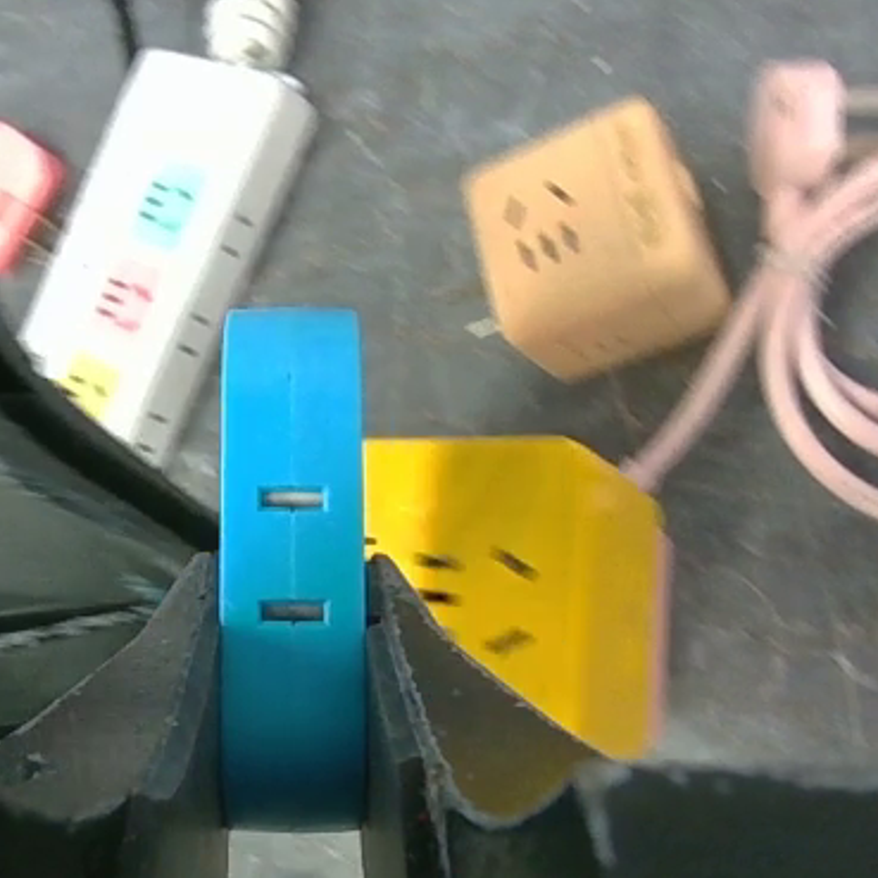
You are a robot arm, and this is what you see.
The distance between the lens and the white adapter seen at (191,174) is 0.400 m.
To fit around the beige cube adapter seen at (605,277), the fingers should spread 0.059 m.
The camera is separated from the beige cube adapter seen at (605,277) by 0.275 m.
